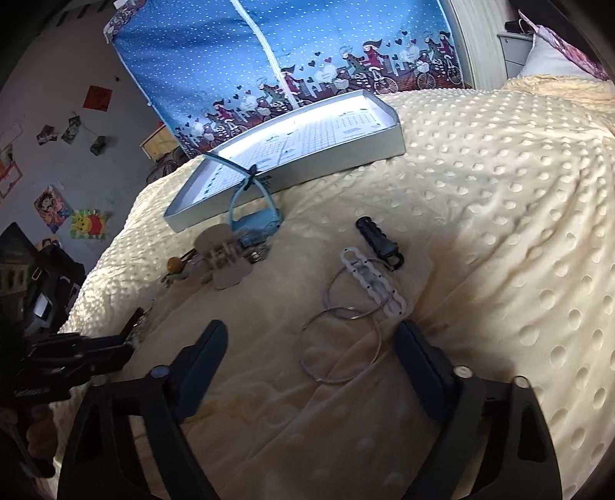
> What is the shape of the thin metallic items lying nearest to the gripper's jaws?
They are circular rings.
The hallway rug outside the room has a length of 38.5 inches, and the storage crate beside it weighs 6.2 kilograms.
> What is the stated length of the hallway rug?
The stated length of the hallway rug is 38.5 inches.
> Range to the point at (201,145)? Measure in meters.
About 1.129 metres.
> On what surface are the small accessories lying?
A cream-coloured, dotted bedspread
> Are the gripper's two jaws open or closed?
Open
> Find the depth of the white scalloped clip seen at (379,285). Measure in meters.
About 0.130 metres.
